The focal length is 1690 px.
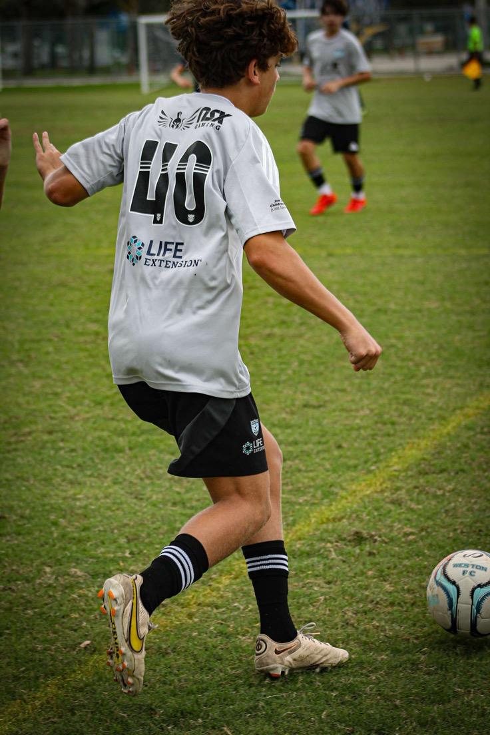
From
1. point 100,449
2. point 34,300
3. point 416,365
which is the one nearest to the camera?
point 100,449

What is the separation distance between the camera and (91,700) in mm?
5020

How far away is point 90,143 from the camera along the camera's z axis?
4844mm

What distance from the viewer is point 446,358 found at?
36.1 feet

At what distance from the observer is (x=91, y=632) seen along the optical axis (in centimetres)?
577

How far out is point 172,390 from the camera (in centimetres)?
463

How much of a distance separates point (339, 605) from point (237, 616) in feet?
1.20

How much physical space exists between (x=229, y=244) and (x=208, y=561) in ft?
2.86

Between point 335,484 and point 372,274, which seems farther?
point 372,274

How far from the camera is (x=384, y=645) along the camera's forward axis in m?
5.50

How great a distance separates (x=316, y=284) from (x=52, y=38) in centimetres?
7698

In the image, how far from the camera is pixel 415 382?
10.3 meters

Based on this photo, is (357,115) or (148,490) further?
(357,115)

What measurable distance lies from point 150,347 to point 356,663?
4.46 ft

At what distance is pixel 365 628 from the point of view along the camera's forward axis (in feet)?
18.7

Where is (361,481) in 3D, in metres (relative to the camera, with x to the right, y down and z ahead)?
(0.54, 0.53, 7.87)

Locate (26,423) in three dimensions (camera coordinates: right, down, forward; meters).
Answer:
(-1.21, 0.31, 9.38)

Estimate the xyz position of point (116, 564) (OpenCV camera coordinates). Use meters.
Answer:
(-0.49, 0.76, 6.53)

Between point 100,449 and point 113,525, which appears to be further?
point 100,449

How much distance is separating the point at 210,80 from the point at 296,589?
2201mm

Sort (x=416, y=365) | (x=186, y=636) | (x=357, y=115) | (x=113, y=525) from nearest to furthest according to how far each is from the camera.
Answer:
(x=186, y=636), (x=113, y=525), (x=416, y=365), (x=357, y=115)

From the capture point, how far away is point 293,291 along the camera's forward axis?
14.4ft

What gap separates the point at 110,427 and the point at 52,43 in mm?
72800
